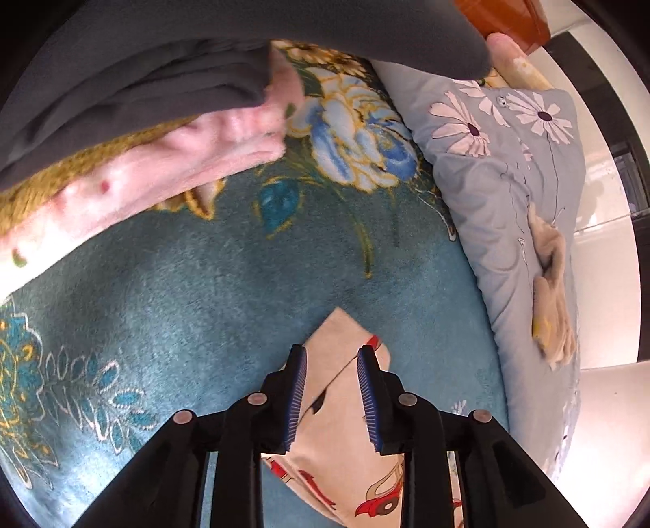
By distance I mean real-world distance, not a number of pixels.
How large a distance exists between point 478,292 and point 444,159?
181mm

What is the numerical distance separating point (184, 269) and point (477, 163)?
1.071ft

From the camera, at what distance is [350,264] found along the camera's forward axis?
0.206 metres

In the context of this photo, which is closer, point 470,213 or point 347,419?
point 347,419

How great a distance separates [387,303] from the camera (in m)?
0.217

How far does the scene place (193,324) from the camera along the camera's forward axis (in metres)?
0.139

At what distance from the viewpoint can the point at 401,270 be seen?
0.233m

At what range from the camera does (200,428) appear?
64 mm

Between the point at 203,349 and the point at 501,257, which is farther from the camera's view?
the point at 501,257

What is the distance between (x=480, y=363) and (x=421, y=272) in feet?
0.545

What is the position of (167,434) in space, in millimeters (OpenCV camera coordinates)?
(-49, 46, 53)

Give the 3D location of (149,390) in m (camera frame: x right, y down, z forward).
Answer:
(-0.112, 0.067, 0.115)

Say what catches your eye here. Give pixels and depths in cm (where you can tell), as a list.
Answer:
- dark grey garment (133, 69)
- pale blue daisy pillow (507, 175): 28.7 cm
- teal flowered blanket (211, 291): 14.9 cm
- mustard knit (49, 178)
- crumpled beige cloth (552, 284)
- wooden headboard (499, 17)

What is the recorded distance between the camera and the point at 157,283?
0.432 ft

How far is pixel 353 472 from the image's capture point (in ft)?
0.547

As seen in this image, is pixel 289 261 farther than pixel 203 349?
Yes

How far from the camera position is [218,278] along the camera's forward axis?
15.3 cm
